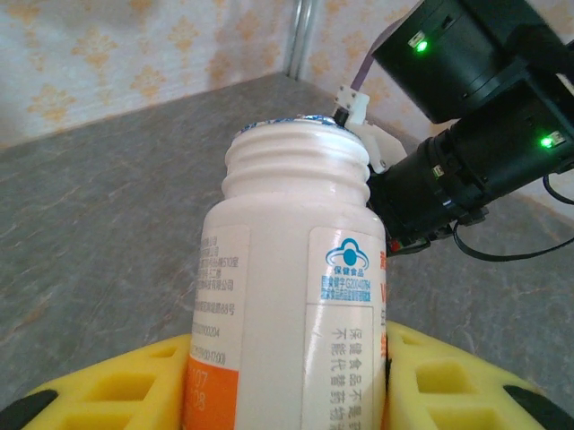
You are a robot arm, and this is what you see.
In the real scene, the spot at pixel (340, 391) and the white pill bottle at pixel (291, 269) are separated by 2 cm, point to point.
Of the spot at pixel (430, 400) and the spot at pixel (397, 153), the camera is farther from the spot at pixel (397, 153).
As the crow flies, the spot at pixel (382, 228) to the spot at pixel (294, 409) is 4 cm.
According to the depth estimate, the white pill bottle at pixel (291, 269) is 6 cm from the camera.
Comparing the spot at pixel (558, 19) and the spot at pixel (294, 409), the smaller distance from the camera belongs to the spot at pixel (294, 409).
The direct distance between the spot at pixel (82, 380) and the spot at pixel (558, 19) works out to 67 cm.
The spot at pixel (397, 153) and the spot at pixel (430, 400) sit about 25 cm from each other.
